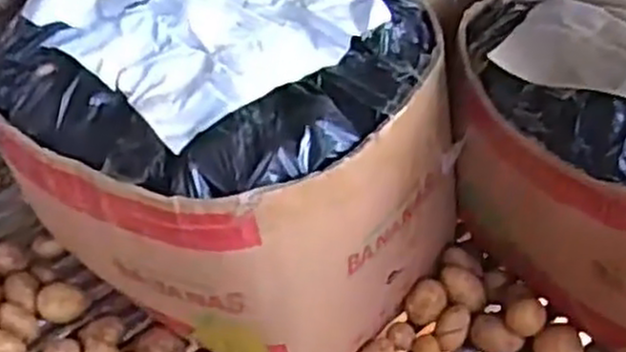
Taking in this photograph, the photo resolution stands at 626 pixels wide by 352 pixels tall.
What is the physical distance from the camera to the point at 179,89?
0.600 m

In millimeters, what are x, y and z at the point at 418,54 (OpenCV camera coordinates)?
(89, -99, 639)

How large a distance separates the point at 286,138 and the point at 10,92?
0.800 ft

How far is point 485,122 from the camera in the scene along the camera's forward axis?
633 mm

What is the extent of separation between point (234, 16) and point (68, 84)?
0.142 m

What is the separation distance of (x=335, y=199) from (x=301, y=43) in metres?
0.142

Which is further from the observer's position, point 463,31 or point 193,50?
point 463,31

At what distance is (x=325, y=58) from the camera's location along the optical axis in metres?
0.624

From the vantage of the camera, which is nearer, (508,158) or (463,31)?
(508,158)

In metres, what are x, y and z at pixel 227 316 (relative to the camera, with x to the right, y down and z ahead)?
(-0.069, 0.116, 0.623)

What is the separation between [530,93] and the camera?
0.596 metres

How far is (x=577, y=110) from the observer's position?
559 mm

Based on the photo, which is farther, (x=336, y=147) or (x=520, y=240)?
(x=520, y=240)

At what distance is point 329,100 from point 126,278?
23.2 cm

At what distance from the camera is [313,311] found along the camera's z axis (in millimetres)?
634

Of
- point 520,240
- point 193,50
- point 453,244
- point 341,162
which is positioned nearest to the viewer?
point 341,162

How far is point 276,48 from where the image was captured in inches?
24.44

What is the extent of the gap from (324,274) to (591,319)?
26.6 centimetres

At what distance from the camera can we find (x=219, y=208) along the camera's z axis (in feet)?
1.770

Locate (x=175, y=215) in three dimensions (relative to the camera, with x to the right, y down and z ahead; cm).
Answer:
(-9.8, 2.9, 55.3)

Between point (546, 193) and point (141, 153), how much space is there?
0.319m

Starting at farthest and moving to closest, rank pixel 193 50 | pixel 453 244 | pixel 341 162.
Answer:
pixel 453 244 → pixel 193 50 → pixel 341 162

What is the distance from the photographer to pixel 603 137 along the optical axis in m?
0.543
